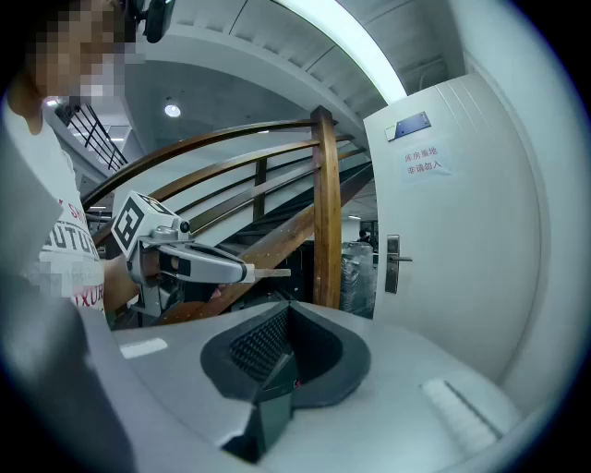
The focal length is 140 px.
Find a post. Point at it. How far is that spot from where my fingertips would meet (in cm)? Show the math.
Where the fingertips would meet: at (285, 300), depth: about 10.7 cm
Post: at (327, 186), depth: about 101.1 cm
Ahead = object depth - fingertip depth = 101.1 - 10.7 = 90.4 cm
Right of the fingertips: about 25.8 cm
Down from the fingertips: about -42.3 cm
Total distance = sqrt(ahead^2 + right^2 + down^2) = sqrt(90.4^2 + 25.8^2 + (-42.3)^2) = 103.1 cm
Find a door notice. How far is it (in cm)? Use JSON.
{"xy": [413, 166], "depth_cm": 60.2}
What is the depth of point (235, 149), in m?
2.021
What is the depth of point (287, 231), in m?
0.981
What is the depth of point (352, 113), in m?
1.220
